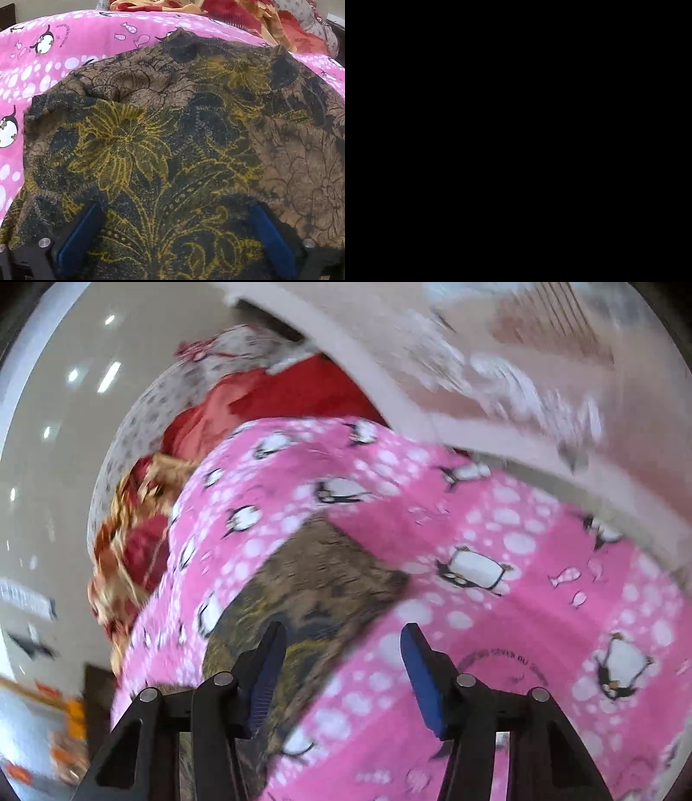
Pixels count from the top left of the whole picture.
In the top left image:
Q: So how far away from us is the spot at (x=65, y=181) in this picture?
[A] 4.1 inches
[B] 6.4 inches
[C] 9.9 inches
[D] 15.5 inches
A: A
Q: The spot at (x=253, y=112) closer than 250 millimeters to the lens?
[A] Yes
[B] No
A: A
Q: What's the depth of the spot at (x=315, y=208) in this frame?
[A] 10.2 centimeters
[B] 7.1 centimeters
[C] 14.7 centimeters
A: A
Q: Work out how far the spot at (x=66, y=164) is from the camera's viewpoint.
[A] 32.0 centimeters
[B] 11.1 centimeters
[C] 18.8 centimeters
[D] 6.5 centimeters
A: B
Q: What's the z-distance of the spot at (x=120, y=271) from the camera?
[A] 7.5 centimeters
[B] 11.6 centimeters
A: A
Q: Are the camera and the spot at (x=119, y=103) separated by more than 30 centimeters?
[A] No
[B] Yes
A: A
